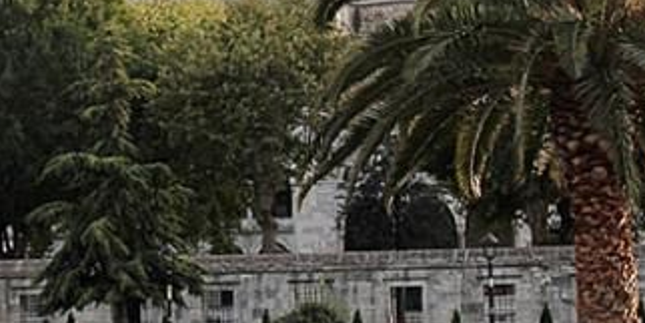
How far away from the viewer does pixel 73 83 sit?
155ft

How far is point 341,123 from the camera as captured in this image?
2002 centimetres

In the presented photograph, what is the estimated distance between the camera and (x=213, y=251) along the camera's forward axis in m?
50.3

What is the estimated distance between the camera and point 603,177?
19.7 m

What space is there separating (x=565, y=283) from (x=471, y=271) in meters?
2.02

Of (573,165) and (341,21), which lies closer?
(573,165)

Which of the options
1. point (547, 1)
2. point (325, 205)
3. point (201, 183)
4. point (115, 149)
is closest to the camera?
point (547, 1)

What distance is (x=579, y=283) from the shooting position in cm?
1989

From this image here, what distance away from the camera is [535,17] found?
19214mm

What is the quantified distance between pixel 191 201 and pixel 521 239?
64.0 ft

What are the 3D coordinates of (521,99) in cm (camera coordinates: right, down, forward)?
(180, -56, 1755)

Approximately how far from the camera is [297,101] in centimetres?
4629

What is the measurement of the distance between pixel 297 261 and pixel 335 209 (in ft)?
50.1

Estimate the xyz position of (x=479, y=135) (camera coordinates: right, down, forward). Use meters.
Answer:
(1.56, -0.26, 19.28)

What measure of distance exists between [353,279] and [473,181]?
2286 cm

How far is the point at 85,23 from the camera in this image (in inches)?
1953

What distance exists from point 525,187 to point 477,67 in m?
23.0

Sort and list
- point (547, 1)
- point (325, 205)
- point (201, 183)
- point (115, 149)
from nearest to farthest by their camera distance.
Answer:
point (547, 1)
point (115, 149)
point (201, 183)
point (325, 205)

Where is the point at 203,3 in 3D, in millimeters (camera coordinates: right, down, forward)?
(-3654, -4852, 59181)

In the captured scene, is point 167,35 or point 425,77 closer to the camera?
point 425,77

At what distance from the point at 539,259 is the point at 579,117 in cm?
2239

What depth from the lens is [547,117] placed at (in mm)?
20497

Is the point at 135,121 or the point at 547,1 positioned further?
the point at 135,121
